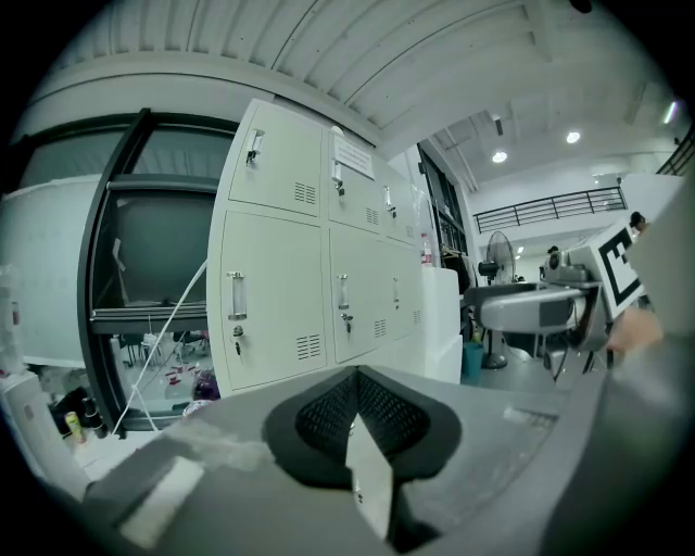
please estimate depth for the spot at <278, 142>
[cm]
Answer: Approximately 39.3cm.
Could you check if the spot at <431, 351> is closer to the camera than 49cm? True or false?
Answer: False.
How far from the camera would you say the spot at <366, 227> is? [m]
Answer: Approximately 0.602m.
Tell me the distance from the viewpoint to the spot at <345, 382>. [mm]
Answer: Approximately 89mm.
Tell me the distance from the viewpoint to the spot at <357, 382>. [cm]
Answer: Approximately 9.8cm.
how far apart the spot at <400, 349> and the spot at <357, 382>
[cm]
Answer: Approximately 65.2cm.
